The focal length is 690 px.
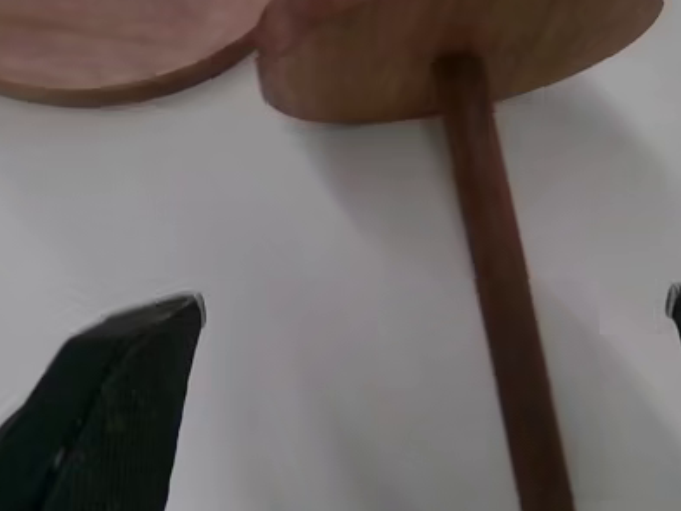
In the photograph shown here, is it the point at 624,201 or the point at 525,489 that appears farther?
the point at 624,201

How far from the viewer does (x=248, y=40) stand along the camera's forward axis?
7.74 inches

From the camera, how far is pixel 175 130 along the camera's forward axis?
0.194 m

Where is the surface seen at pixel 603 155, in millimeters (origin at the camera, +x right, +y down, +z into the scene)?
(78, -30, 198)

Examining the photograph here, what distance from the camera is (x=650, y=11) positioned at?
144 millimetres

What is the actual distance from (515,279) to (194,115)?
102 millimetres

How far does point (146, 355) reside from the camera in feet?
0.259

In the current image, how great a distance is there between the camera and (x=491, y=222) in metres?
0.157

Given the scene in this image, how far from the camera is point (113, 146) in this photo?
0.191 metres

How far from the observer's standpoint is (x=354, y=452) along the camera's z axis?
6.74 inches

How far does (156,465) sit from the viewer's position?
0.270ft

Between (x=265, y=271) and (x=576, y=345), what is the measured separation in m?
0.085

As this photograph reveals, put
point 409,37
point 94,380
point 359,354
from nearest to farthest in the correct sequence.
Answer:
point 94,380, point 409,37, point 359,354

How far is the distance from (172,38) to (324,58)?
0.067 metres

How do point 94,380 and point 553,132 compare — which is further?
point 553,132

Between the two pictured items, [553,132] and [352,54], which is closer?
[352,54]

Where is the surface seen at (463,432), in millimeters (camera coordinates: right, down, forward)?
(32, 45, 173)

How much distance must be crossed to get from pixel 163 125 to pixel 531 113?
0.351 ft

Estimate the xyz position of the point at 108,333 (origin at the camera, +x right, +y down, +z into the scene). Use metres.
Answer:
(-0.027, 0.009, 0.080)

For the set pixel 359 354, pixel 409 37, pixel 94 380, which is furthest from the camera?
pixel 359 354

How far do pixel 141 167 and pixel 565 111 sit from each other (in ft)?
0.407

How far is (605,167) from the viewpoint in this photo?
0.197 meters

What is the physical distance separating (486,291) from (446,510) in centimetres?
5.6
